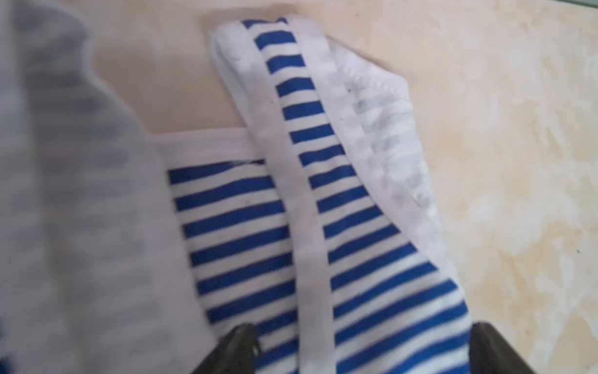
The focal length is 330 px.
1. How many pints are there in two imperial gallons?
There are 16 pints in two imperial gallons.
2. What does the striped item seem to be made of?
Fabric
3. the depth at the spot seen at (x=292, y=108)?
14.1 centimeters
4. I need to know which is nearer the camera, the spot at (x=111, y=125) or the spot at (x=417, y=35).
the spot at (x=111, y=125)
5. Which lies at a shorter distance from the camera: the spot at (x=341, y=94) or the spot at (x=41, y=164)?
the spot at (x=41, y=164)
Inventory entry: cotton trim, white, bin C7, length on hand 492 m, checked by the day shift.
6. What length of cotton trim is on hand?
492 m
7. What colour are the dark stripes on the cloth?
Blue
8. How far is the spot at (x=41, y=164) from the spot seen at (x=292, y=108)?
8.4 centimeters
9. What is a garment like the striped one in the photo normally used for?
It is normally worn on the body as clothing.
